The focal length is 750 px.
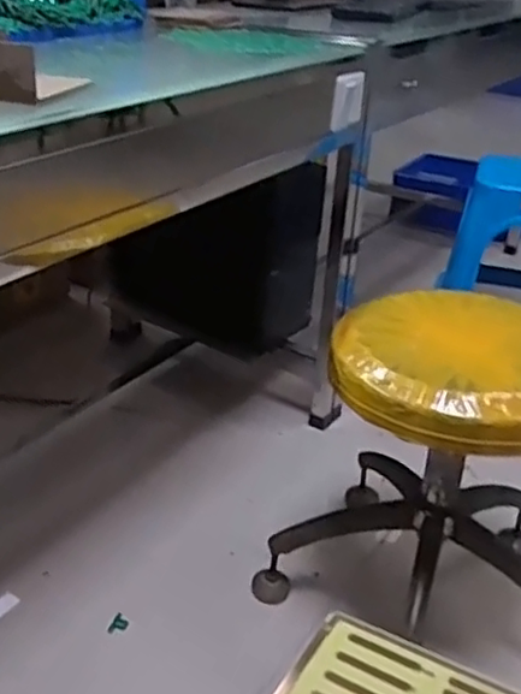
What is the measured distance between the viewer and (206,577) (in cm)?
119.6

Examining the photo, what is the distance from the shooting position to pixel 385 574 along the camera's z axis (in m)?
1.203

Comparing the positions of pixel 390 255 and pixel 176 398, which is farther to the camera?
pixel 390 255

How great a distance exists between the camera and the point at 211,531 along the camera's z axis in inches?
49.37

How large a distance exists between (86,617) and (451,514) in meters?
0.554

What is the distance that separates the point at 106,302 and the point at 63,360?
0.178 metres

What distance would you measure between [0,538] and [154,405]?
378mm

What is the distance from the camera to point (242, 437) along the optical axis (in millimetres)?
1513

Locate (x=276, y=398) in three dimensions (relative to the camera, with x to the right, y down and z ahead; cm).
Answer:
(3.2, 11.0, 160.0)

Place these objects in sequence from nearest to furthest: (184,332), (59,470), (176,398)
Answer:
(59,470), (176,398), (184,332)

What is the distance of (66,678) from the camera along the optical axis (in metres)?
1.045

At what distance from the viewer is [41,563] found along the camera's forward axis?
118.2 centimetres

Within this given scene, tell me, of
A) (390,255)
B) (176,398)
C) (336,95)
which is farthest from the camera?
(390,255)

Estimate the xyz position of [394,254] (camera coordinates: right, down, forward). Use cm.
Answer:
(37.9, -26.6, 215.6)

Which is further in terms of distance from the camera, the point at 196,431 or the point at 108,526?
the point at 196,431

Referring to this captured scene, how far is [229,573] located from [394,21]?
107.5 cm

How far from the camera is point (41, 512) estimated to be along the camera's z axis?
131.1 centimetres

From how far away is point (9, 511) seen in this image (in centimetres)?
127.9

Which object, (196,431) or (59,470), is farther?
(196,431)

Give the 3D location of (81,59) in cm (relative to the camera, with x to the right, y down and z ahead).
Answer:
(-27.0, -43.3, 109.0)

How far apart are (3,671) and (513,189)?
4.368ft

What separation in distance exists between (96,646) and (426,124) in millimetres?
1977

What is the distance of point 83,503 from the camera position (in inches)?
53.27
